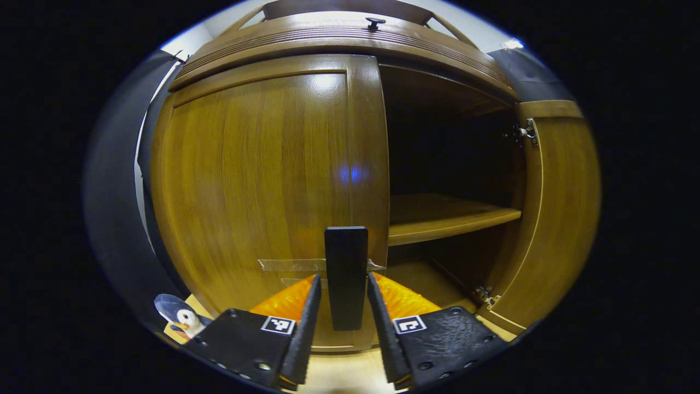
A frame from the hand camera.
**Which one's nearer, the spot at pixel 314,123 or the spot at pixel 288,254? Tell me briefly.**
The spot at pixel 314,123 is nearer.

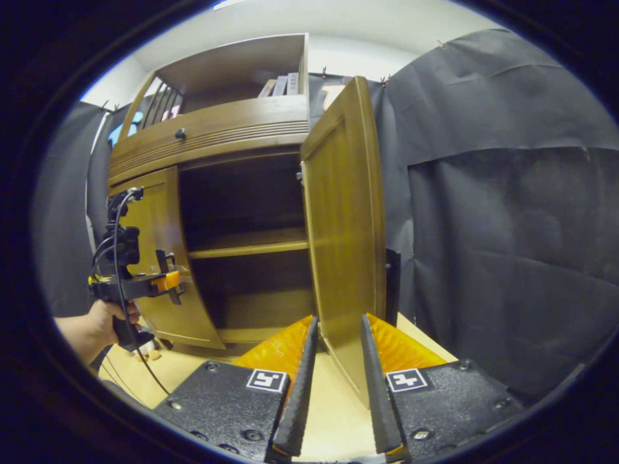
**Which one's nearer, the spot at pixel 265,318 or the spot at pixel 376,142? Tell me briefly.**
The spot at pixel 376,142 is nearer.

